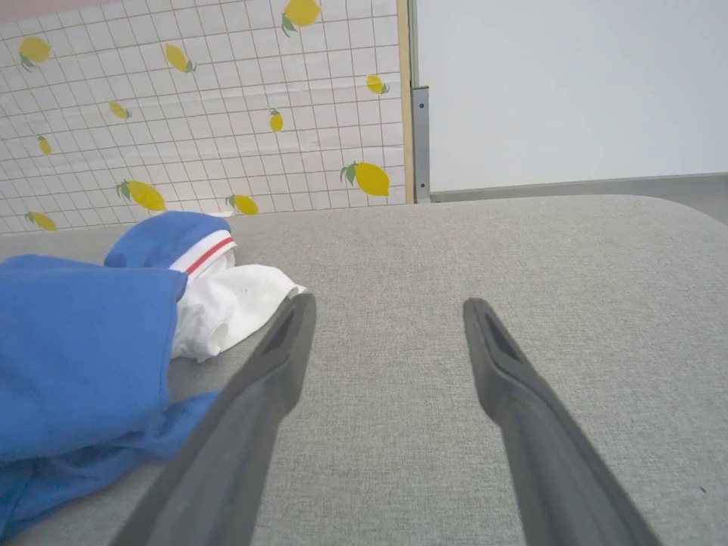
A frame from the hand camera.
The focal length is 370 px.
what depth is the point at 363,503 at
Use metres. Digits only. 0.16
Tell me the distance from the viewpoint to the point at 374,416. Use metres. Digits only. 0.20
Can you tell how far the point at 639,213 is from the camera? Use metres. Digits only. 0.35
Tell me how far into the scene the point at 92,310 sits, measured from the camera. Use metres. Digits only. 0.18
Let me know whether the point at 47,60 is farther from the camera than 0.3 metres. Yes.
What distance is there between the point at 374,416 and the point at 522,76? Use metres. Digits only. 0.88
